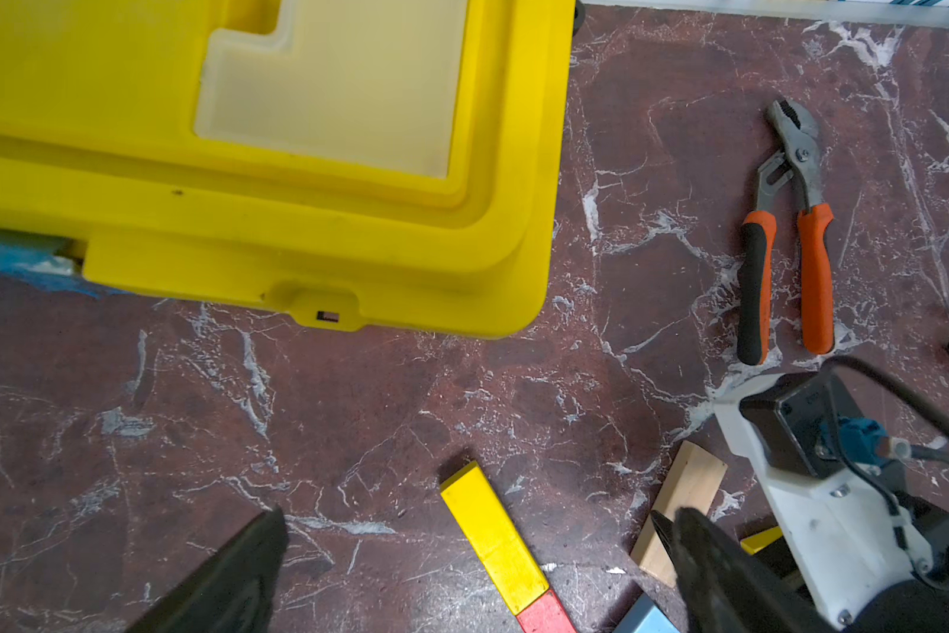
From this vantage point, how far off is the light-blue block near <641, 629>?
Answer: 27.0 centimeters.
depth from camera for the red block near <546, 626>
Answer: 26.4 centimeters.
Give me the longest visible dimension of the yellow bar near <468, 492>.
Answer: 9.4 centimeters.
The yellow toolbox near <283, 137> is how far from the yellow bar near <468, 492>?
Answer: 22.9 centimeters.
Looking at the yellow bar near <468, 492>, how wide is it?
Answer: 2.9 centimeters.
